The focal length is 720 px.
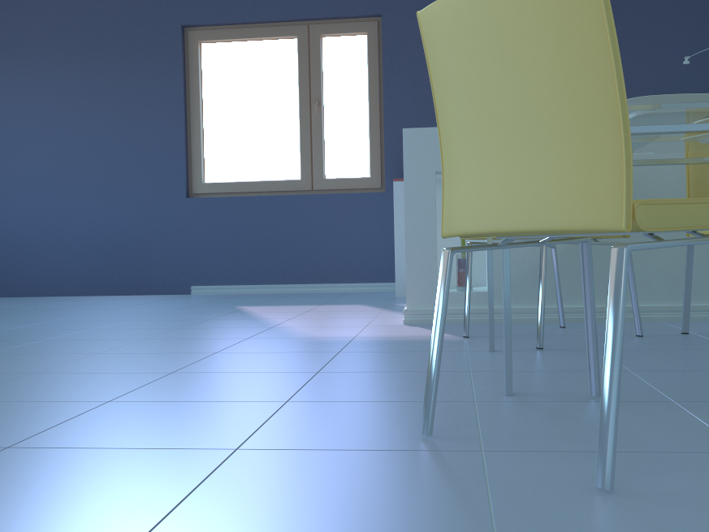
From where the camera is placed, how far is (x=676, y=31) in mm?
4851

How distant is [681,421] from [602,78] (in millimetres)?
658

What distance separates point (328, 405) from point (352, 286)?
147 inches

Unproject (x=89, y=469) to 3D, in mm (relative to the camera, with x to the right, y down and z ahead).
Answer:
(-388, 299, 1070)

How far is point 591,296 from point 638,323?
105cm

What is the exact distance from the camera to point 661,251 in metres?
2.81

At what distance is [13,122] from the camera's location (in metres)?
5.51

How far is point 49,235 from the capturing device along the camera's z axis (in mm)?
5496

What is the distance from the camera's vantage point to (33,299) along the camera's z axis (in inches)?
206

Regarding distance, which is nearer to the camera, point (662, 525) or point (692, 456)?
point (662, 525)

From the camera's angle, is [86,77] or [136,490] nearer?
[136,490]

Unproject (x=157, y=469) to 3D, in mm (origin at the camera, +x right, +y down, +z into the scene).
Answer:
(-286, 297, 1060)

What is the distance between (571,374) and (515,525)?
976 mm

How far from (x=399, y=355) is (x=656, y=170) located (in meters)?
1.42

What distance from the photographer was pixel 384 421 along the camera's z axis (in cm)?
131

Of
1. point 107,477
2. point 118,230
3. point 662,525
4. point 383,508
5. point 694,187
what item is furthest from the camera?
point 118,230

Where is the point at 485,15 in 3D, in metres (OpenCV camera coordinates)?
(0.19, -0.36, 1.03)

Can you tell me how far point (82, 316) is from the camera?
3711 millimetres

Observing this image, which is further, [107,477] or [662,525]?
[107,477]

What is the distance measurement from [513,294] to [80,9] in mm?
4198

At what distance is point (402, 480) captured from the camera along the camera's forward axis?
98 cm

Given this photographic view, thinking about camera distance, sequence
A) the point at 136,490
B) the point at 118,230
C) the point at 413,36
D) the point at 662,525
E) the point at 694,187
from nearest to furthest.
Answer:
the point at 662,525, the point at 136,490, the point at 694,187, the point at 413,36, the point at 118,230

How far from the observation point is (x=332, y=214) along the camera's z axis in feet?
17.1
